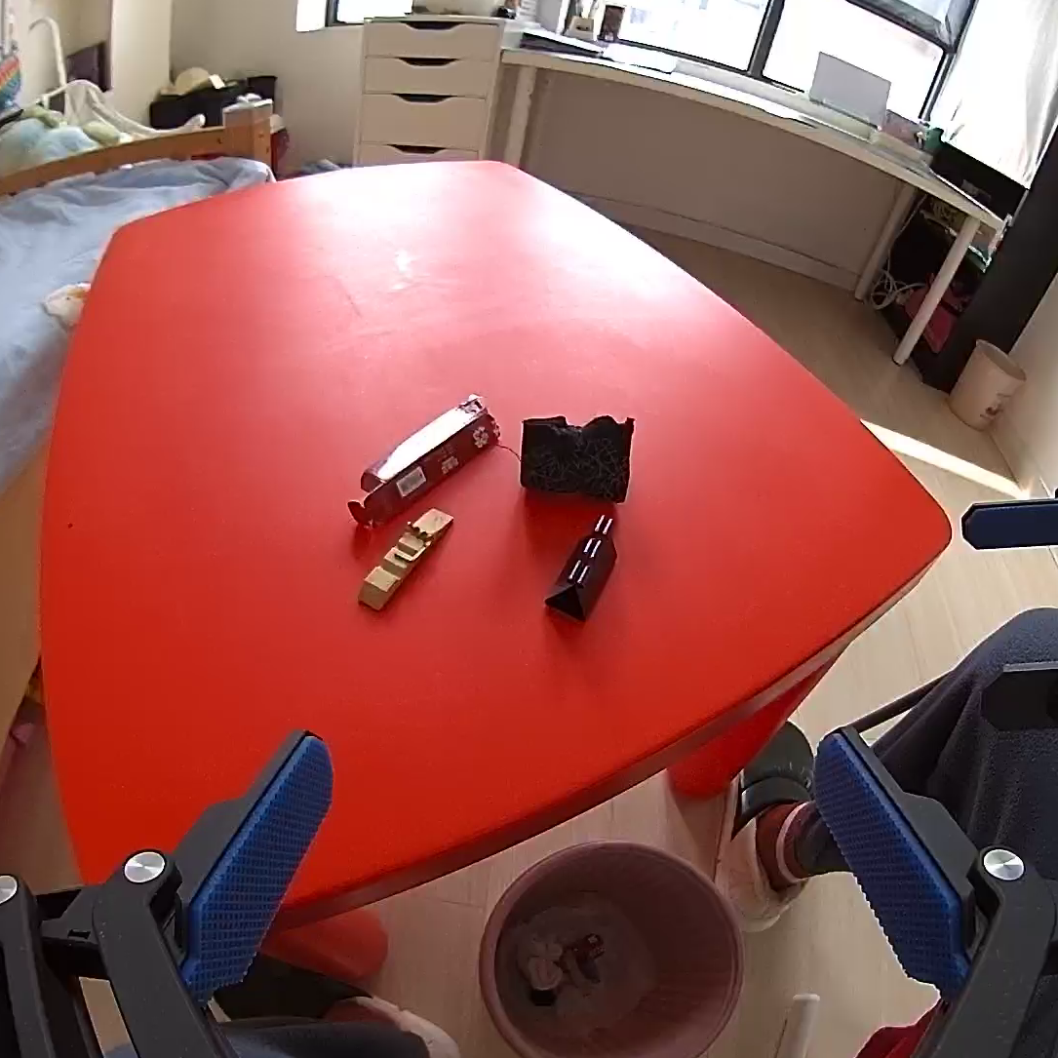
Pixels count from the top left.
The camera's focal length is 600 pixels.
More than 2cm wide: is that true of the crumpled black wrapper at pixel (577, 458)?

Yes

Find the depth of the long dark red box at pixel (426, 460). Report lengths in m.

I'd estimate 0.279m.

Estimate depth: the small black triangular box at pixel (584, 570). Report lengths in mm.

Around 242mm.

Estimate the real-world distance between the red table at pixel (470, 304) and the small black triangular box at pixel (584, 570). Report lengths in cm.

26.5cm or so.

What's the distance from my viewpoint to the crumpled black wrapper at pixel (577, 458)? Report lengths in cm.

That's 28.0cm.

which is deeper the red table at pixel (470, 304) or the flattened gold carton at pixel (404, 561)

The red table is farther.

